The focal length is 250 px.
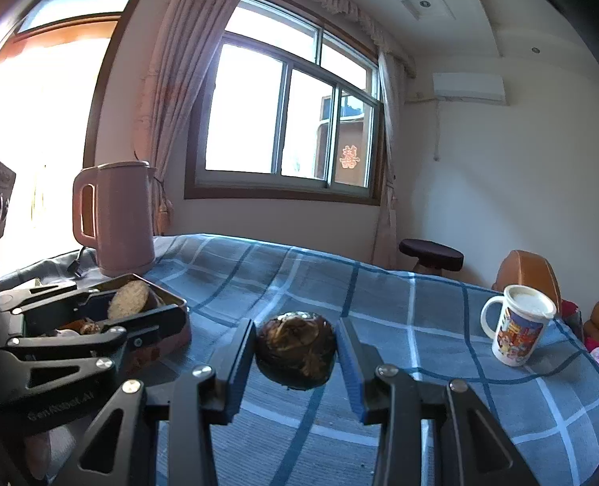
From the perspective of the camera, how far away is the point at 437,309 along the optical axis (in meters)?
0.34

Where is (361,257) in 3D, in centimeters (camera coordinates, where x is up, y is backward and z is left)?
(-14.4, -239.1, -62.3)

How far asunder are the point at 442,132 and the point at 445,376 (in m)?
2.59

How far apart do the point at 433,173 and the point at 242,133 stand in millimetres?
1925

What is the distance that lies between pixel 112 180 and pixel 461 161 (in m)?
2.62

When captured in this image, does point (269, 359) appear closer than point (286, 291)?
Yes

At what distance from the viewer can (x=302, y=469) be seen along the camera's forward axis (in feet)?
0.38

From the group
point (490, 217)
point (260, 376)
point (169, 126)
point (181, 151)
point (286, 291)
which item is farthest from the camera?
point (490, 217)

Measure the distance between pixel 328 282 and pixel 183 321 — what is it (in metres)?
0.30

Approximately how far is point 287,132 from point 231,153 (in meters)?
0.46

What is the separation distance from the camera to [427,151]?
2.20m

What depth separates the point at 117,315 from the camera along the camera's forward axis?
0.352 feet

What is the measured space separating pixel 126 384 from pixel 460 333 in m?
0.41

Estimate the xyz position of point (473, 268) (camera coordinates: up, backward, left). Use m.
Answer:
(-0.211, -1.953, -1.727)

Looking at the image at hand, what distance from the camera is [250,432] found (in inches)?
5.77

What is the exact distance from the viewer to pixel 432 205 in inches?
88.75

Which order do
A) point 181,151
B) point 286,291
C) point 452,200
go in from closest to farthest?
point 286,291 < point 181,151 < point 452,200

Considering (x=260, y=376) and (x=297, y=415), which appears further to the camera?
(x=260, y=376)

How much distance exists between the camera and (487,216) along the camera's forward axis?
181.2 cm

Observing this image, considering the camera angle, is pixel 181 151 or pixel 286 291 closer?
pixel 286 291

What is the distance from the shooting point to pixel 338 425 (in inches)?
6.39

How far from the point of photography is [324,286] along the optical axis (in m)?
0.39

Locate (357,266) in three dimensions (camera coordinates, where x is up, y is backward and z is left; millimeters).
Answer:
(-40, -423, -103)
